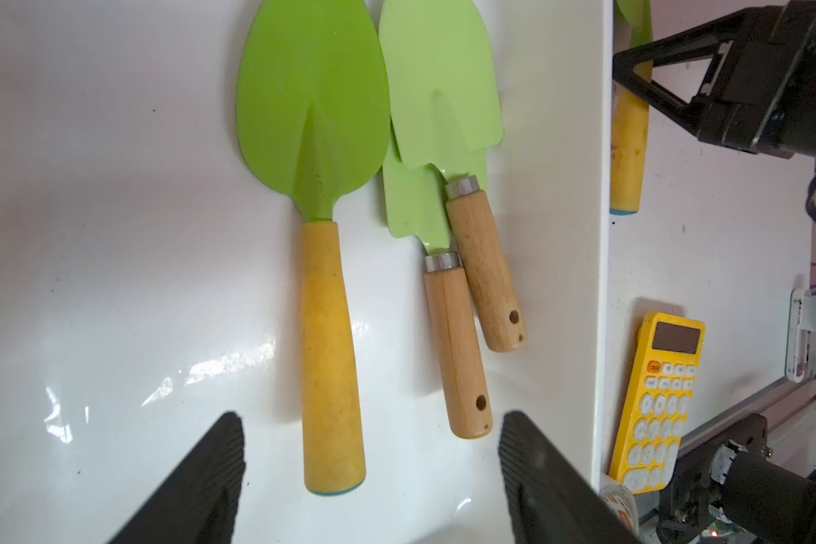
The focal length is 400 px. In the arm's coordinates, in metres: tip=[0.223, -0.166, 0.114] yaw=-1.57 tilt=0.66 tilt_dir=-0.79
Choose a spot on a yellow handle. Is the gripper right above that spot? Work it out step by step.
Yellow handle: pixel (331, 406)
Where the gripper would land: (268, 330)
Gap right in the picture ~ 0.016 m
Gap up in the picture ~ -0.023 m
Picture right, in the arm's axes = (cos(yaw), sin(yaw)) = (cos(-1.57), sin(-1.57)) = (0.001, -1.000)
Picture up, in the arm's axes = (-sin(yaw), cos(yaw)) = (1.000, 0.001)
Move = gap right * picture right + gap up * picture up = 0.016 * (0.001, -1.000) + (-0.023) * (1.000, 0.001) = (-0.023, -0.016) m
Goal = tip + move = (0.223, -0.166) + (-0.023, -0.016) = (0.200, -0.182) m
Distance to move = sqrt((-0.023)**2 + (-0.016)**2) = 0.028 m
Lined up (within 0.02 m)? 0.028 >= 0.02, so no
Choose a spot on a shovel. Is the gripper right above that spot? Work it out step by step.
Shovel: pixel (312, 91)
Where the gripper would land: (268, 330)
Gap right in the picture ~ 0.018 m
Gap up in the picture ~ 0.100 m
Picture right, in the arm's axes = (cos(yaw), sin(yaw)) = (cos(-1.57), sin(-1.57)) = (0.001, -1.000)
Picture up, in the arm's axes = (-sin(yaw), cos(yaw)) = (1.000, 0.001)
Move = gap right * picture right + gap up * picture up = 0.018 * (0.001, -1.000) + 0.100 * (1.000, 0.001) = (0.100, -0.018) m
Goal = tip + move = (0.223, -0.166) + (0.100, -0.018) = (0.323, -0.184) m
Distance to move = sqrt(0.100**2 + (-0.018)**2) = 0.102 m
Lined up (within 0.02 m)? 0.102 >= 0.02, so no
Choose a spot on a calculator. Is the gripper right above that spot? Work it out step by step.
Calculator: pixel (670, 338)
Where the gripper would land: (268, 330)
Gap right in the picture ~ 0.315 m
Gap up in the picture ~ -0.047 m
Picture right, in the arm's axes = (cos(yaw), sin(yaw)) = (cos(-1.57), sin(-1.57)) = (0.001, -1.000)
Picture up, in the arm's axes = (-sin(yaw), cos(yaw)) = (1.000, 0.001)
Move = gap right * picture right + gap up * picture up = 0.315 * (0.001, -1.000) + (-0.047) * (1.000, 0.001) = (-0.047, -0.315) m
Goal = tip + move = (0.223, -0.166) + (-0.047, -0.315) = (0.176, -0.481) m
Distance to move = sqrt((-0.047)**2 + (-0.315)**2) = 0.318 m
Lined up (within 0.02 m)? 0.318 >= 0.02, so no
